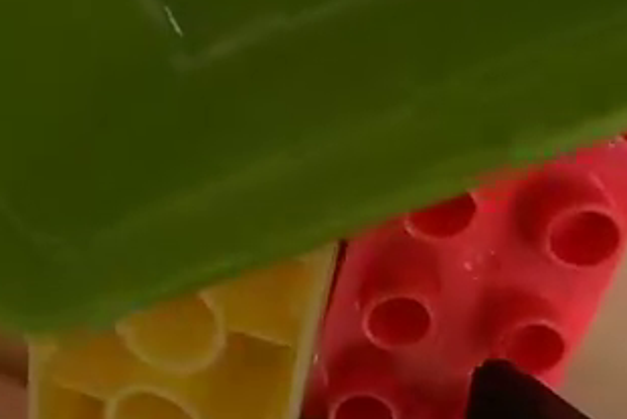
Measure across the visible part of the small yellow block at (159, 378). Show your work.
Real span ≈ 3.1 cm
Opposite edges: (30, 351), (297, 408)
Span in pixels = sqrt((297 - 30)^2 + (408 - 351)^2) = 273 px
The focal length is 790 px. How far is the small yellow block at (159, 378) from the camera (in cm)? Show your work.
Depth = focal length * real span / span in pixels = 790 * 3.1 / 273 = 9.0 cm
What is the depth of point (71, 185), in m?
0.067
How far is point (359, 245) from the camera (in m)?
0.096
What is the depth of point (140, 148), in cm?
7.0
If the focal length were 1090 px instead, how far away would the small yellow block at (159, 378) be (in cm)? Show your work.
Depth = focal length * real span / span in pixels = 1090 * 3.1 / 273 = 12.4 cm
